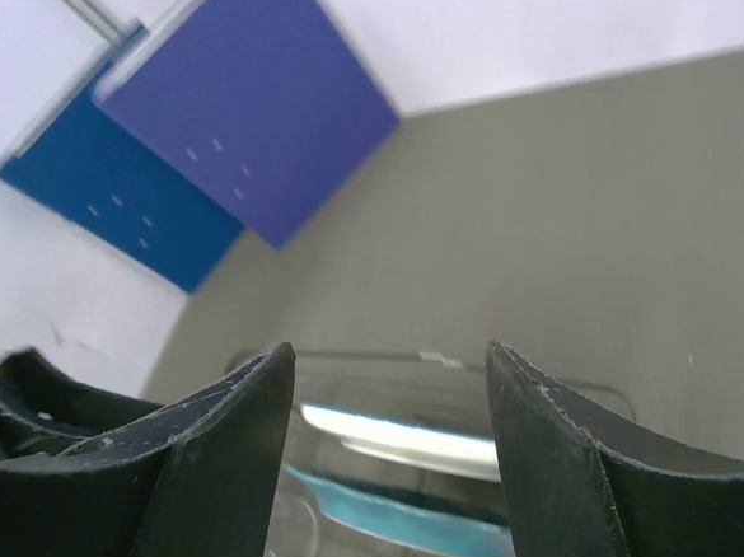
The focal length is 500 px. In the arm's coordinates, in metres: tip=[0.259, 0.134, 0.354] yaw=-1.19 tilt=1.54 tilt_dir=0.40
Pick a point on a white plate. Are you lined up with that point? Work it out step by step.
White plate: at (429, 449)
Going straight down, the gripper lands at: (606, 547)
Error right in the image ≈ -0.055 m
Error up in the image ≈ 0.026 m
Image right, in the arm's axes = (cos(yaw), sin(yaw)) = (cos(-1.19), sin(-1.19)) = (0.372, -0.928)
Image up, in the arm's axes = (-sin(yaw), cos(yaw)) = (0.928, 0.372)
Move = error right · image right + error up · image up = -0.055 · (0.372, -0.928) + 0.026 · (0.928, 0.372) = (0.004, 0.061) m
Goal = tip + move = (0.259, 0.134) + (0.004, 0.061) = (0.263, 0.195) m
Length of the move = √(0.004² + 0.061²) = 0.061 m
Lined up (within 0.02 m)? 0.061 ≥ 0.02, so no
